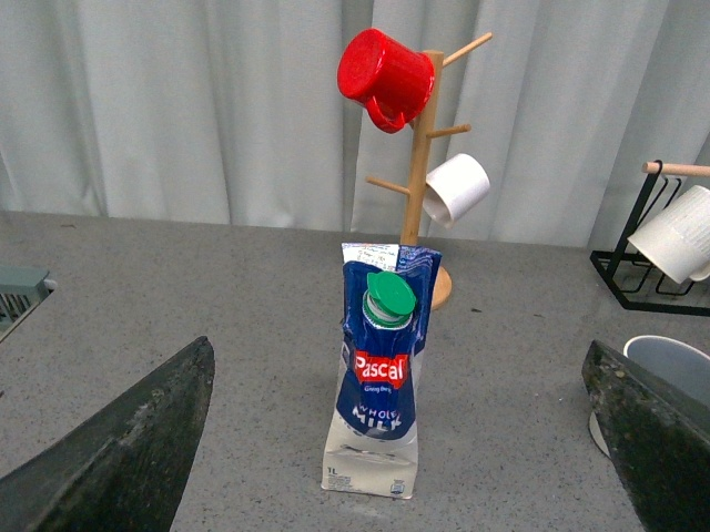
gripper pushed 0.2 metres where it points... still short of the cup seen at column 457, row 183?
Options: Yes | No
=> Yes
Looking at the image, does the cup seen at column 457, row 183 sit to the right of the end effector?
Options: Yes | No
=> Yes
